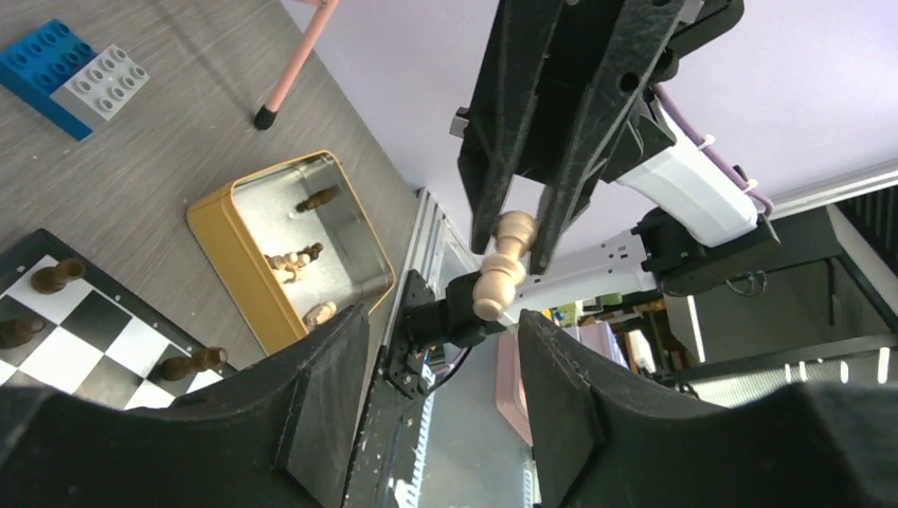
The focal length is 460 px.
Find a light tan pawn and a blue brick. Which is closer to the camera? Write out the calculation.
Light tan pawn: pixel (503, 272), depth ≈ 15.3 cm
Blue brick: pixel (45, 58), depth ≈ 32.2 cm
Depths: 15.3 < 32.2
Closer to the camera: light tan pawn
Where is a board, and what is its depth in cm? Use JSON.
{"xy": [97, 351], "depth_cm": 29.7}
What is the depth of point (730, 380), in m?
3.642
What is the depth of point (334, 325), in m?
0.118
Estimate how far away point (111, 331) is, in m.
0.308
